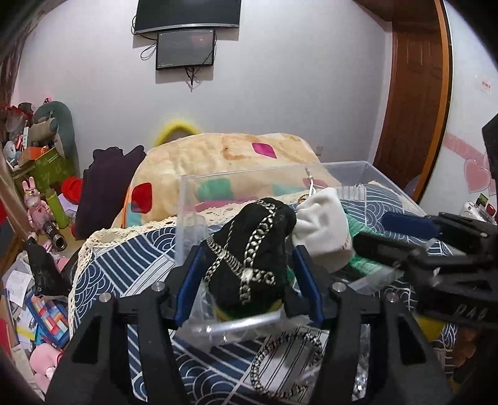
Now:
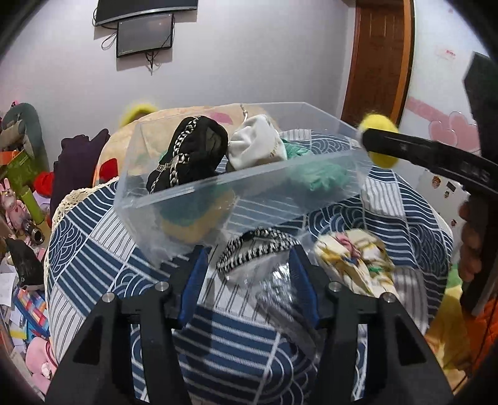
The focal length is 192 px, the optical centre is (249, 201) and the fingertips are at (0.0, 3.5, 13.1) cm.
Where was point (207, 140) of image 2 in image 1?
[285, 255]
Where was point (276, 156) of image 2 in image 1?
[346, 250]
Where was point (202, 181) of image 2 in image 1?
[277, 312]
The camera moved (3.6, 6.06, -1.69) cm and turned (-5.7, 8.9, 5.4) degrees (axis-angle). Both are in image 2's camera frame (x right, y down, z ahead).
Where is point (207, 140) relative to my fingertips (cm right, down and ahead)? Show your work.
In image 1: (285, 255)
Lens distortion: small
With the camera's turn undone = (285, 255) rotated by (5.7, -8.9, -5.4) degrees = (258, 232)
Shift in y = 232 - 140 = 92 px
Pixels from centre = 232 - 201 = 31 px
Depth = (focal length * move down - pixels from centre * move ahead) / shift = (192 * 6.06 - 31 * (-1.69)) / 92 = (1163.52 - (-52.39)) / 92 = 1215.91 / 92 = 13.2 cm
Right of the camera: about -3.1 cm
Down from the camera: about -4.5 cm
Offset = (right, down, depth) - fingertips = (-3.1, -4.5, 13.2) - (0.0, 3.5, 13.1) = (-3.1, -8.0, 0.1) cm
Would closing now pinch that exact spot? no
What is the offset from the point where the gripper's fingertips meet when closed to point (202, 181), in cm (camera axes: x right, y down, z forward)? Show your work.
In image 1: (277, 312)
Lens distortion: too large to triangulate
Estimated depth: about 11.3 cm
Right of the camera = (x - centre x) * depth / focal length = (202 - 249) * 11.3 / 192 = -2.8 cm
Down from the camera = (y - centre y) * depth / focal length = (181 - 201) * 11.3 / 192 = -1.2 cm
Offset = (right, down, depth) - fingertips = (-2.8, -1.2, 11.3) - (0.0, 3.5, 13.1) = (-2.8, -4.7, -1.8) cm
Would closing now pinch that exact spot? no
